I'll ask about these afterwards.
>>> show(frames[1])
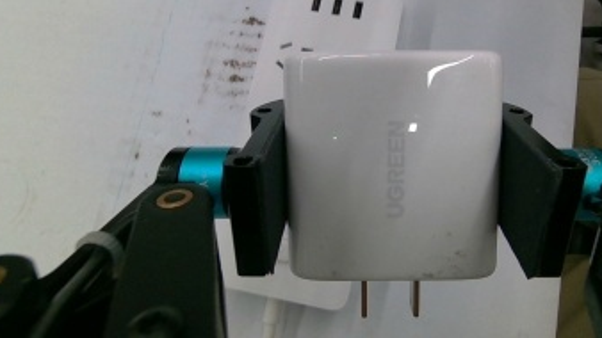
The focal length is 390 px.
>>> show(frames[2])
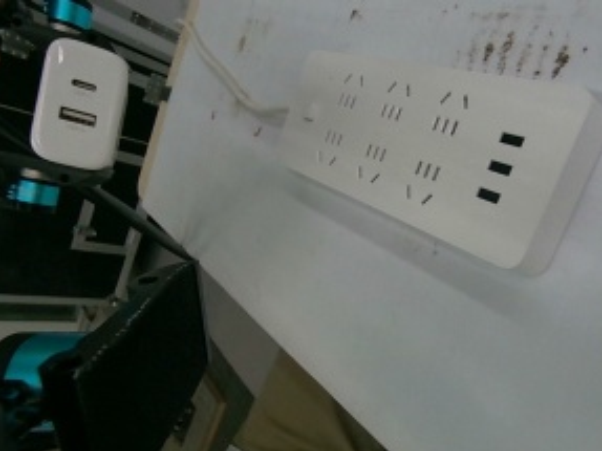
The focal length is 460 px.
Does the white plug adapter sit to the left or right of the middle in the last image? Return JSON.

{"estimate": "left"}

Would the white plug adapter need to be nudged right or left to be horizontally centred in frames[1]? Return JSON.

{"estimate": "left"}

